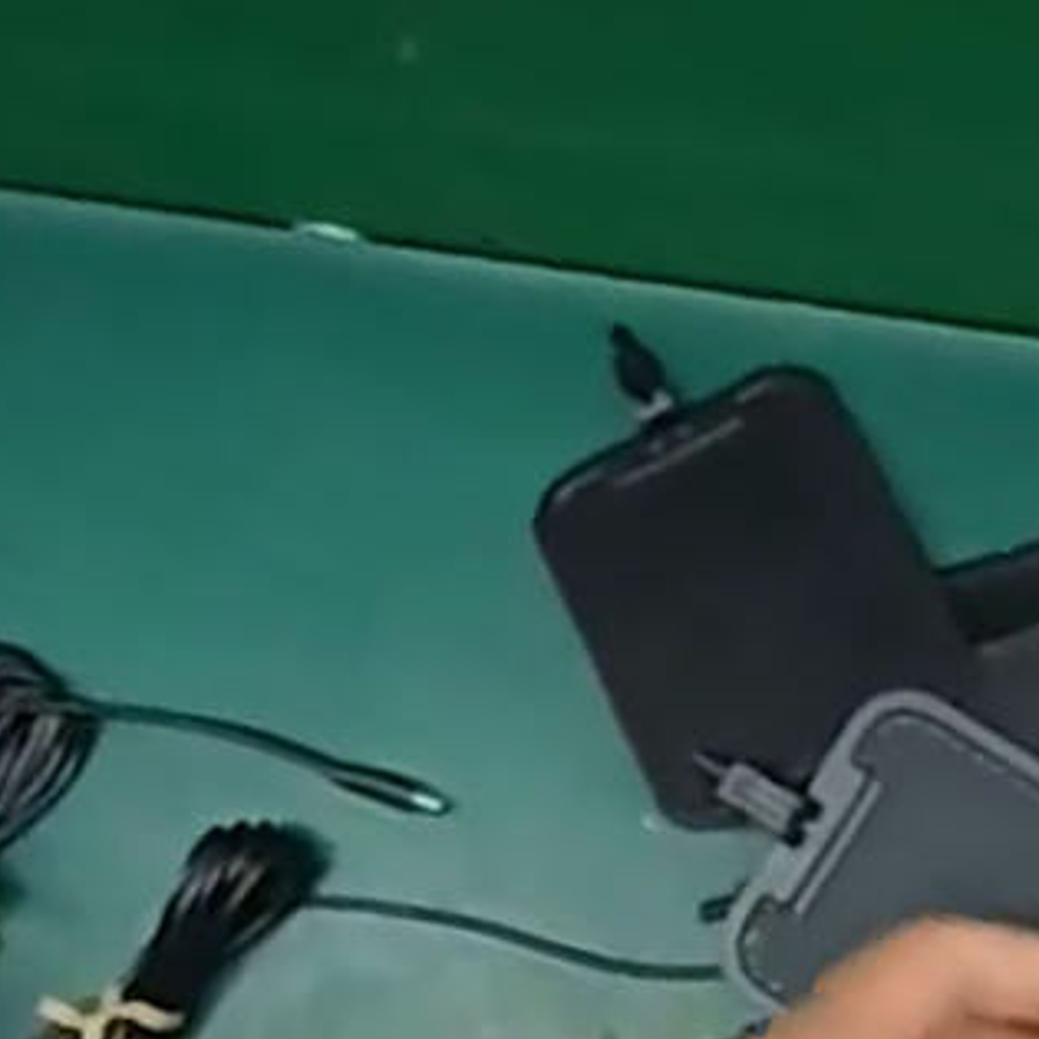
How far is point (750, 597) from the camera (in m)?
0.53
